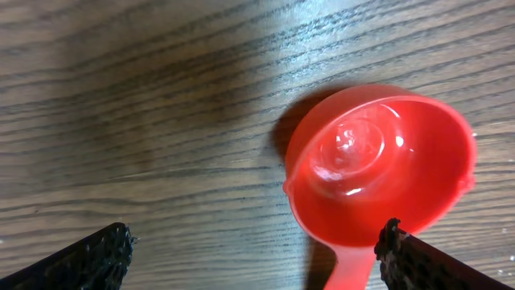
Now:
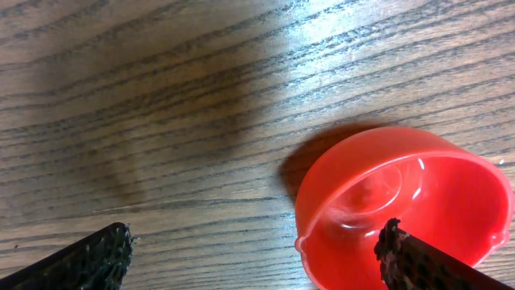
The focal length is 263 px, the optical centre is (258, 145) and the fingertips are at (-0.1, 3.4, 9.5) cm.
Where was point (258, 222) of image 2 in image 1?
[254, 190]
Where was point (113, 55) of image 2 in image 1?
[125, 34]
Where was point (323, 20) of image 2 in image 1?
[310, 3]
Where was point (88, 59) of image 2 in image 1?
[103, 38]
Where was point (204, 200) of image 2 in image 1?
[206, 168]
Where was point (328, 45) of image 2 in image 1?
[315, 26]
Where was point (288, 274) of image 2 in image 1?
[282, 240]
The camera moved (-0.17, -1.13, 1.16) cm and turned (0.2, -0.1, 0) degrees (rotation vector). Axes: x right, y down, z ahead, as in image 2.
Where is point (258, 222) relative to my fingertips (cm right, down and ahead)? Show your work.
Same point in image 1: (254, 190)
Lens distortion: small
Without the rotation = (254, 190) rotated by (-0.2, 0.1, 0) degrees = (254, 191)
Parallax in y = 191 - 222 = -31 px
Pixels from centre = 191 - 145 = 46 px
Depth = (focal length · move down - pixels from centre · move ahead) / parallax = (263 · (-1.13) - 46 · 1.16) / (-31) = (-297.19 - 53.36) / (-31) = -350.55 / (-31) = 11.3 cm
Right of the camera = (x - centre x) · depth / focal length = (258 - 258) · 11.3 / 263 = 0.0 cm
Down from the camera = (y - centre y) · depth / focal length = (222 - 145) · 11.3 / 263 = 3.3 cm
Offset = (right, down, depth) - fingertips = (0.0, 3.3, 11.3) - (-0.1, 3.4, 9.5) = (0.1, -0.1, 1.8) cm
Between the fingers? no
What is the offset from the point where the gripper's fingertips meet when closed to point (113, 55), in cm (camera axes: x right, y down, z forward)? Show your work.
Same point in image 1: (125, 34)
Lens distortion: small
Without the rotation = (125, 34) rotated by (-0.2, 0.1, 0) degrees = (126, 35)
Parallax in y = 35 - 55 = -20 px
Pixels from centre = 35 - 145 = -110 px
Depth = (focal length · move down - pixels from centre · move ahead) / parallax = (263 · (-1.13) - (-110) · 1.16) / (-20) = (-297.19 - (-127.6)) / (-20) = -169.59 / (-20) = 8.5 cm
Right of the camera = (x - centre x) · depth / focal length = (113 - 258) · 8.5 / 263 = -4.7 cm
Down from the camera = (y - centre y) · depth / focal length = (55 - 145) · 8.5 / 263 = -2.9 cm
Offset = (right, down, depth) - fingertips = (-4.7, -2.9, 8.5) - (-0.1, 3.4, 9.5) = (-4.6, -6.3, -1.0) cm
Between the fingers? no
